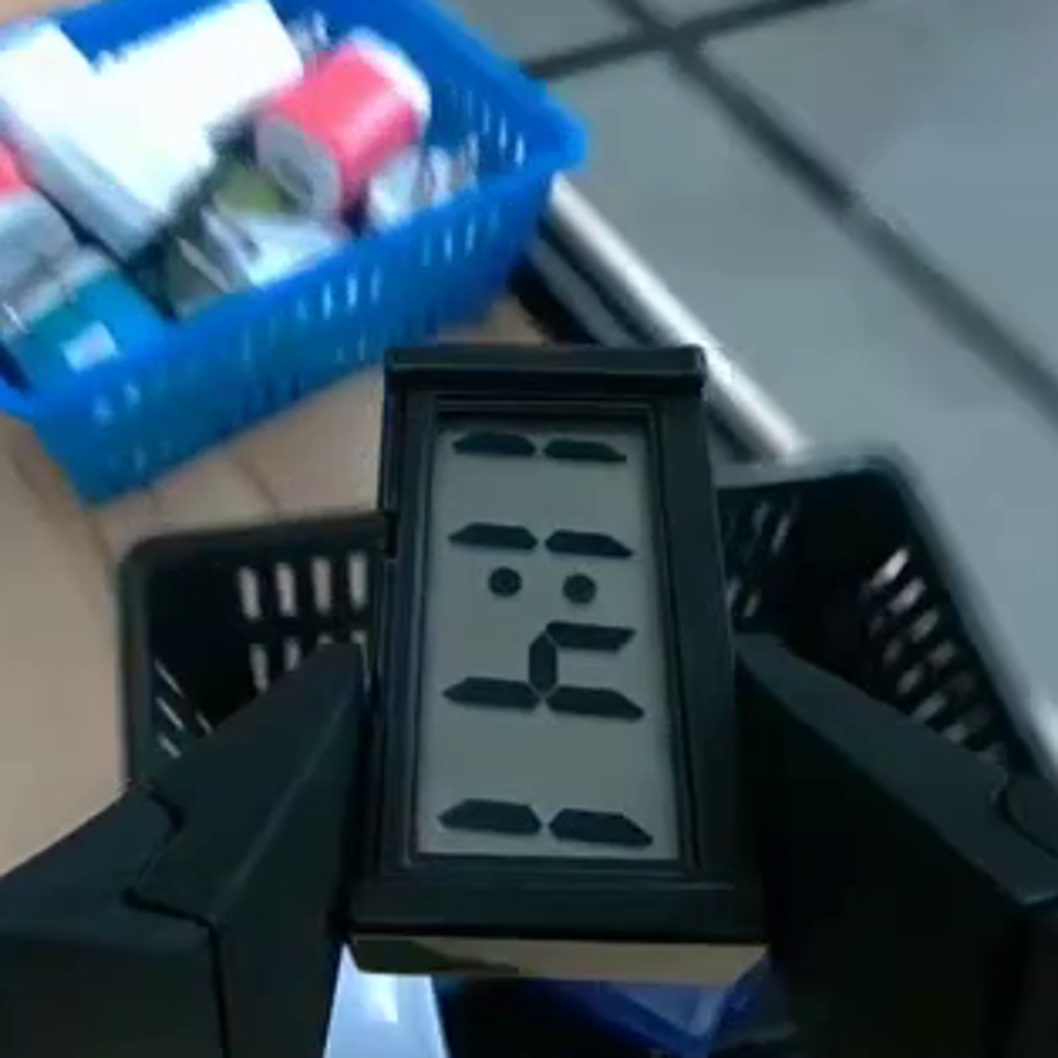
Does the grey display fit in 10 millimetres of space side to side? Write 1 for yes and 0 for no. 0
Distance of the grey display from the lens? Approx. 99 millimetres
